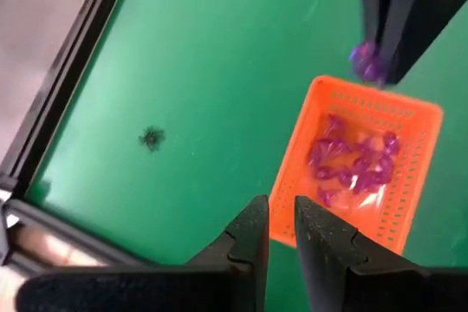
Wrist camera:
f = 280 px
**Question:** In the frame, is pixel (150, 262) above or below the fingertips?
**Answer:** Below

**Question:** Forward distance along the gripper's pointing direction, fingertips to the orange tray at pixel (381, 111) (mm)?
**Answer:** Approximately 164 millimeters

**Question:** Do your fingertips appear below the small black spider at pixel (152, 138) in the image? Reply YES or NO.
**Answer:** YES

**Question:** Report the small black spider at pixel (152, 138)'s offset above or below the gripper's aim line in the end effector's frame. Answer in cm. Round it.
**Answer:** 4 centimeters down

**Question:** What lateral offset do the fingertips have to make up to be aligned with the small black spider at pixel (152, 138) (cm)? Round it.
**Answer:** 14 centimeters left

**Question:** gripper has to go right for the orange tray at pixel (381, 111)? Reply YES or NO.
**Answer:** YES

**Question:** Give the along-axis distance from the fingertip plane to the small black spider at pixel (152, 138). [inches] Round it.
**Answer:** Approximately 9 inches

